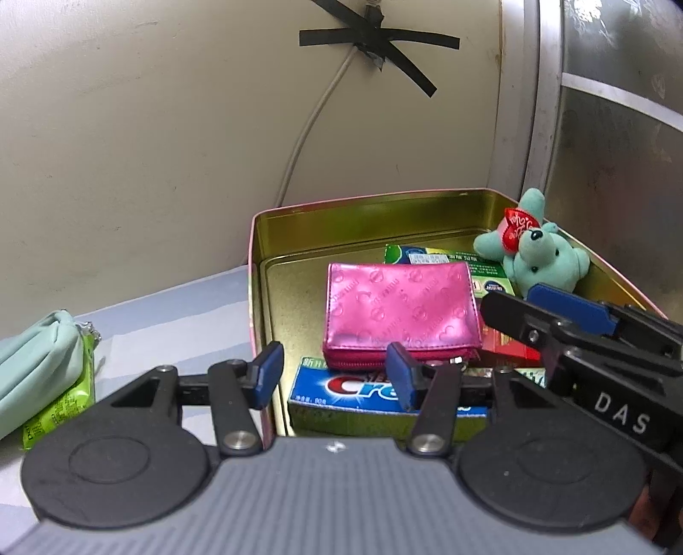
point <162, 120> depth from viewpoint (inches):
9.8
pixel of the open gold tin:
<273, 307>
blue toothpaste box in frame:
Yes
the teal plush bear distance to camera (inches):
9.4
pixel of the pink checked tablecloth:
Pink checked tablecloth not found
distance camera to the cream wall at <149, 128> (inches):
9.7
